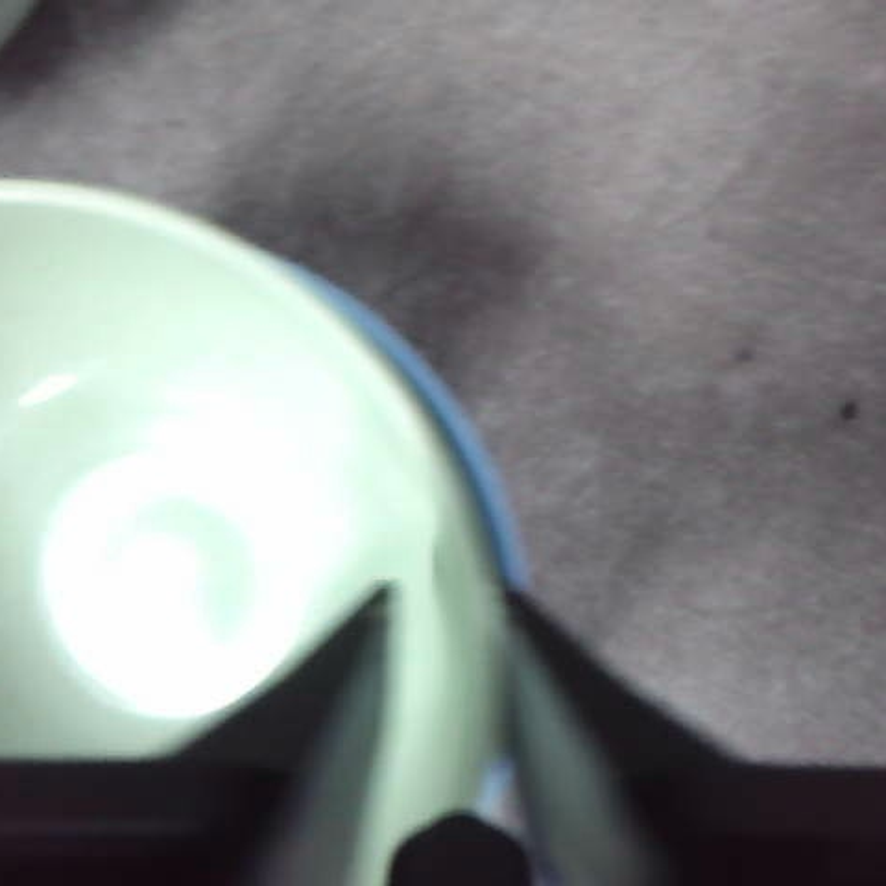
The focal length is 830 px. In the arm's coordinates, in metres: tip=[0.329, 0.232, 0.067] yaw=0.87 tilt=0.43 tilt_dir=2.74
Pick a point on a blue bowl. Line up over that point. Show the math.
Blue bowl: at (478, 480)
Spot straight below the gripper: (446, 600)
Gap right in the picture ~ 0.005 m
Gap up in the picture ~ 0.020 m
Picture right, in the arm's axes = (cos(yaw), sin(yaw)) = (cos(0.87), sin(0.87)) = (0.645, 0.764)
Picture up, in the arm's axes = (-sin(yaw), cos(yaw)) = (-0.764, 0.645)
Move = gap right * picture right + gap up * picture up = 0.005 * (0.645, 0.764) + 0.020 * (-0.764, 0.645) = (-0.012, 0.017) m
Goal = tip + move = (0.329, 0.232) + (-0.012, 0.017) = (0.317, 0.249) m
Distance to move = sqrt((-0.012)**2 + 0.017**2) = 0.021 m
Already lined up (within 0.02 m)? 0.021 >= 0.02, so no
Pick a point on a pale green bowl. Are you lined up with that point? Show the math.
Pale green bowl: at (157, 501)
Spot straight below the gripper: (446, 600)
Gap right in the picture ~ -0.068 m
Gap up in the picture ~ 0.014 m
Picture right, in the arm's axes = (cos(yaw), sin(yaw)) = (cos(0.87), sin(0.87)) = (0.645, 0.764)
Picture up, in the arm's axes = (-sin(yaw), cos(yaw)) = (-0.764, 0.645)
Move = gap right * picture right + gap up * picture up = -0.068 * (0.645, 0.764) + 0.014 * (-0.764, 0.645) = (-0.055, -0.043) m
Goal = tip + move = (0.329, 0.232) + (-0.055, -0.043) = (0.274, 0.189) m
Distance to move = sqrt((-0.055)**2 + (-0.043)**2) = 0.070 m
Lined up (within 0.02 m)? 0.070 >= 0.02, so no
